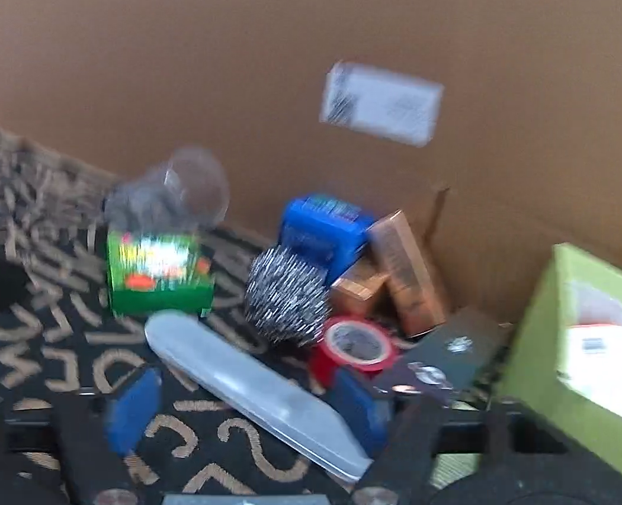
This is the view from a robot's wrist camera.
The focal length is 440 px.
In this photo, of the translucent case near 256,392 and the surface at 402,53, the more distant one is the surface at 402,53.
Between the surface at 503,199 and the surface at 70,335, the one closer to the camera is the surface at 70,335.
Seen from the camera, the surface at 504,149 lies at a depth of 278 millimeters.
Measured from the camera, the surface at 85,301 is 238 millimeters away.
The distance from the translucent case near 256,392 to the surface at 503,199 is 211 millimeters.
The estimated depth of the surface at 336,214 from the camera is 310 millimeters.
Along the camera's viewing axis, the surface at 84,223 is 319 millimeters out.
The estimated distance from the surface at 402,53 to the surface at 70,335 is 276 millimeters.
